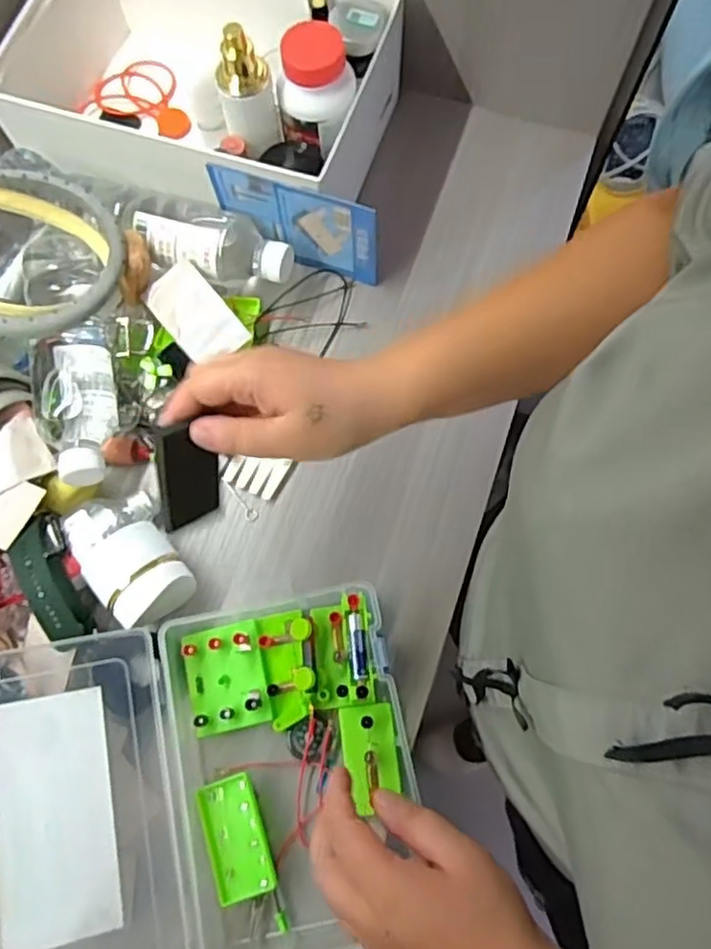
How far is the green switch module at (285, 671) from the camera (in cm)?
49.8
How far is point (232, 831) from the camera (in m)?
0.46
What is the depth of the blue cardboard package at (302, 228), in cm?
56.9
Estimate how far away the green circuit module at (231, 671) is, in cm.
49.9
